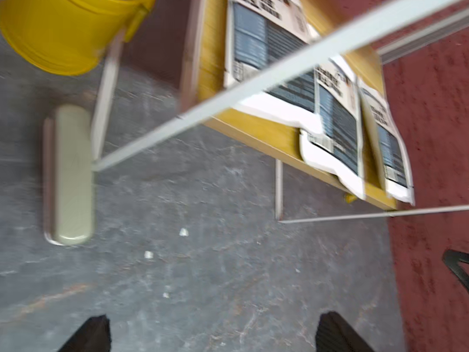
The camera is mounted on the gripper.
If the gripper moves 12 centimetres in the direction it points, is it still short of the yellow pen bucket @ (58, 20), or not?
yes

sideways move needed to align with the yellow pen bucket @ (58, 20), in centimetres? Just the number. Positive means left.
11.3

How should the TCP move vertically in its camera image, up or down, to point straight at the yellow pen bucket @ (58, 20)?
up

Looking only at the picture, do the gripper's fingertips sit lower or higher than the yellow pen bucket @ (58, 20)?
lower

